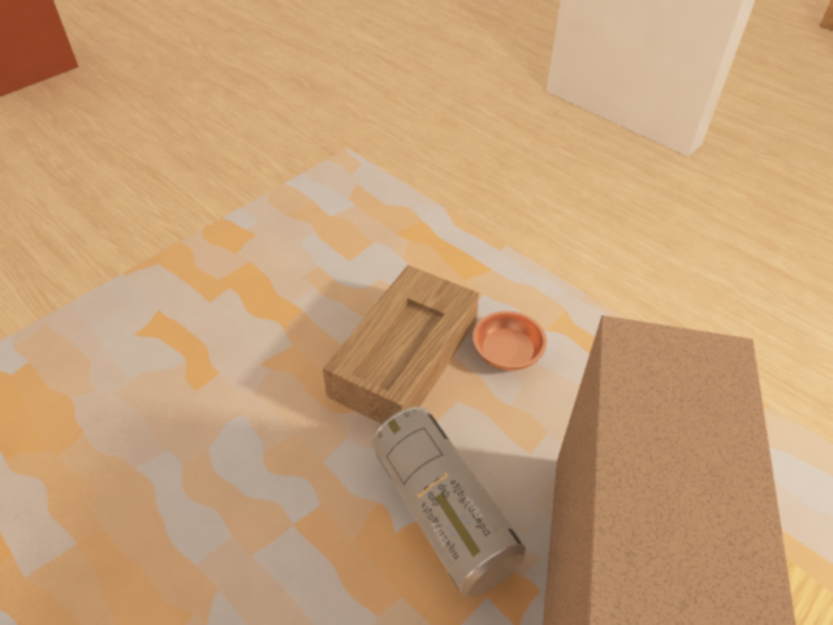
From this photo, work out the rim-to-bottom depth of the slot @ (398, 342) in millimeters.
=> around 7 mm
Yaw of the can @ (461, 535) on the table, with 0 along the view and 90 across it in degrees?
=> around 30°
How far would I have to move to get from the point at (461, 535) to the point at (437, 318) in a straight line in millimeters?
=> around 208 mm
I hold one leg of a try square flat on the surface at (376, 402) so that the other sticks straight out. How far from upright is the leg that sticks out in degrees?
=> around 90°
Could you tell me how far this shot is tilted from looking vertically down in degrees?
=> around 42°
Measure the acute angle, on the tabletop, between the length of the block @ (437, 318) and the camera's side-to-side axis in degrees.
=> around 61°
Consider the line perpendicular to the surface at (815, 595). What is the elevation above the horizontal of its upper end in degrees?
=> around 68°
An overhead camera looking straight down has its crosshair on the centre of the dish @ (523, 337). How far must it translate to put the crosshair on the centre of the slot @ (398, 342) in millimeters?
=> around 101 mm
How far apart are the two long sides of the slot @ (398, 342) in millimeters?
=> around 37 mm
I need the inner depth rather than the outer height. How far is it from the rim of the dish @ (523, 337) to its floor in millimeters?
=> around 13 mm
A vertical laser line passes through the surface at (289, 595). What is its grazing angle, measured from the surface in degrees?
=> around 90°
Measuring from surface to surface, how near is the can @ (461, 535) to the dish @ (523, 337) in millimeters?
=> around 82 mm
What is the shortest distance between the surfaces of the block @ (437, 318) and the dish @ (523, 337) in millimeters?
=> around 7 mm
